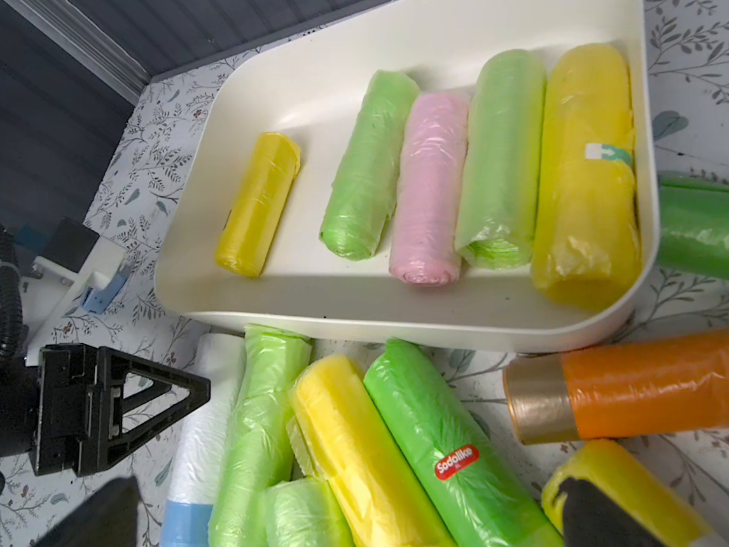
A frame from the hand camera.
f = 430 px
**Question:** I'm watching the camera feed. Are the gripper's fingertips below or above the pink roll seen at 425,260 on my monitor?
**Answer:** below

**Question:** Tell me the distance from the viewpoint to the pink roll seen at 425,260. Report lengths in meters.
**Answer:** 0.282

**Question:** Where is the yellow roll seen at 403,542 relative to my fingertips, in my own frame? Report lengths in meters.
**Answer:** 0.025 to the right, 0.134 down, 0.076 forward

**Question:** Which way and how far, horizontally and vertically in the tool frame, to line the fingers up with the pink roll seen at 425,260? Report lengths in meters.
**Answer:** 0.045 to the right, 0.038 down

